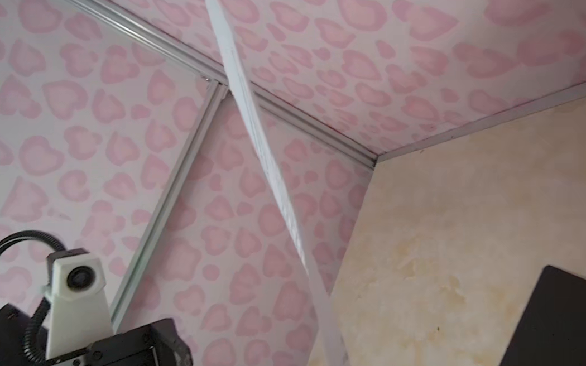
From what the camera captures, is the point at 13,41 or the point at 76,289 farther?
the point at 13,41

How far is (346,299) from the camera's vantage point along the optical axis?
733 millimetres

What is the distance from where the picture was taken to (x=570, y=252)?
33.1cm

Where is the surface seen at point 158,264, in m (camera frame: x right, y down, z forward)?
(-0.276, 0.162, 0.816)

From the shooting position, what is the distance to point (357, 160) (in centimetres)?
93.1

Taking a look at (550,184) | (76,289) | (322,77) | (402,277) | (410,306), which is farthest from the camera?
(322,77)

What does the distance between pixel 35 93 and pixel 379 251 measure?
2.341 ft

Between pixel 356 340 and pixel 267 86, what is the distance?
1.736 ft

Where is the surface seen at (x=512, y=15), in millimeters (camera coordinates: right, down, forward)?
(240, -170, 390)

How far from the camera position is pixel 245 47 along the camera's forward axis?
2.406ft

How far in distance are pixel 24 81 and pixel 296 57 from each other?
52.1 cm

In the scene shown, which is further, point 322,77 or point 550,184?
point 322,77

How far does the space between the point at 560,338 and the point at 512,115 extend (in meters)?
0.303

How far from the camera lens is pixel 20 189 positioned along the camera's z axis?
76.9 centimetres

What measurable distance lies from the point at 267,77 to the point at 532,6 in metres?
0.533

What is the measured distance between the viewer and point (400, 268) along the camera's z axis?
0.596 meters

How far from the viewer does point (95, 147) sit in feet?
2.635

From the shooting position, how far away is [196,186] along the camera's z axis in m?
0.845

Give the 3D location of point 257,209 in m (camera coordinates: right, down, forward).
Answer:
(-0.077, 0.060, 0.878)

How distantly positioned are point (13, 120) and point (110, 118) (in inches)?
6.27

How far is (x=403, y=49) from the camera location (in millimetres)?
527

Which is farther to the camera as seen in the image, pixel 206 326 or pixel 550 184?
pixel 206 326

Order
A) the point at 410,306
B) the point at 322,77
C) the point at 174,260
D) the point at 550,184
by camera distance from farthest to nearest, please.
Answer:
the point at 174,260, the point at 322,77, the point at 410,306, the point at 550,184
